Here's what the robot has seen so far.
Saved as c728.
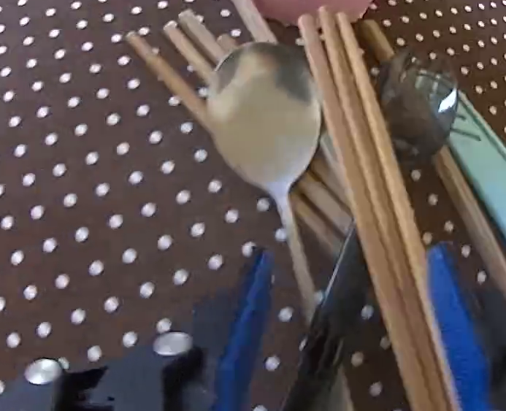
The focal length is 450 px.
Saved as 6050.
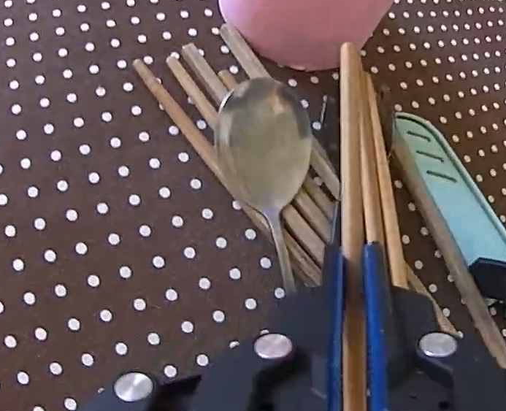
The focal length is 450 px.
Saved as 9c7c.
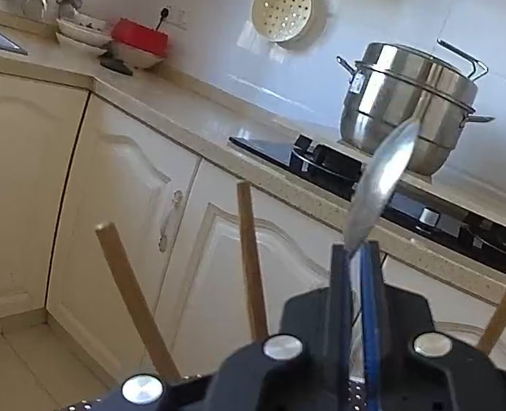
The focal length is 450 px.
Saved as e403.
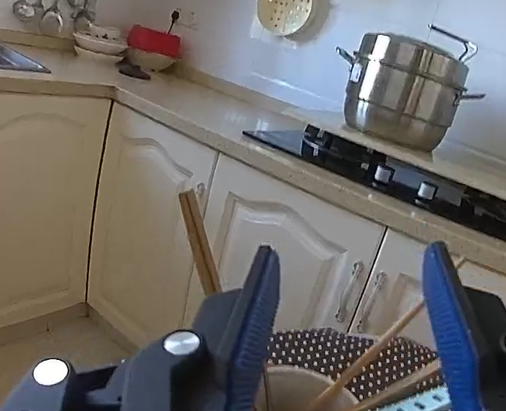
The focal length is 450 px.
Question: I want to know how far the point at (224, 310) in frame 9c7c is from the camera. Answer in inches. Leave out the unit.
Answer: 35.7

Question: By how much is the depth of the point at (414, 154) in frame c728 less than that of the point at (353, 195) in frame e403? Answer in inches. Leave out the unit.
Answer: 26.9

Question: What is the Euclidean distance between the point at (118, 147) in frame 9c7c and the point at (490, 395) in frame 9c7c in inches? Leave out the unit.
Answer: 41.4

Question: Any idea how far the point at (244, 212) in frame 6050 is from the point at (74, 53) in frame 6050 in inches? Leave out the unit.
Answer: 4.0

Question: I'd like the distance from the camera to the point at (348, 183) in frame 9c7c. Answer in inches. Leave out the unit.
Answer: 37.2

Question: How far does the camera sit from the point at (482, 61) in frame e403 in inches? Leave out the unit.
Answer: 45.5

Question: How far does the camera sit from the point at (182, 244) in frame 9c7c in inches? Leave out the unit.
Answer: 37.3

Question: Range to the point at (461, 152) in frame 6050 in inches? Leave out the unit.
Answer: 8.2

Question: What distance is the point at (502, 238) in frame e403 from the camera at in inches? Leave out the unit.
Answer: 30.5

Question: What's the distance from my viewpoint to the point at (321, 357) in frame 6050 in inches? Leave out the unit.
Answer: 3.4

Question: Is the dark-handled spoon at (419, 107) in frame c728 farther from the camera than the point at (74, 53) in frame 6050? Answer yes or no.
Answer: no

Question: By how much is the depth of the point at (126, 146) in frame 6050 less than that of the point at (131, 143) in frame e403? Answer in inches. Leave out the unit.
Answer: 39.7

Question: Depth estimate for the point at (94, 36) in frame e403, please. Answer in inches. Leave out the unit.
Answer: 60.1

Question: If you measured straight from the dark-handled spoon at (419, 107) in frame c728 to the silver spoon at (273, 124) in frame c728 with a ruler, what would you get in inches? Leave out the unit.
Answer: 2.1

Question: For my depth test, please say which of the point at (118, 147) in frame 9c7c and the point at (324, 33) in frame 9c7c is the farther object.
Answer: point at (324, 33) in frame 9c7c

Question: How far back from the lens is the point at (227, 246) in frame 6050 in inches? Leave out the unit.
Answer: 6.5

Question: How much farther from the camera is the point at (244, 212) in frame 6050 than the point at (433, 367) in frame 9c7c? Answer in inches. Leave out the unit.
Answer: 3.8

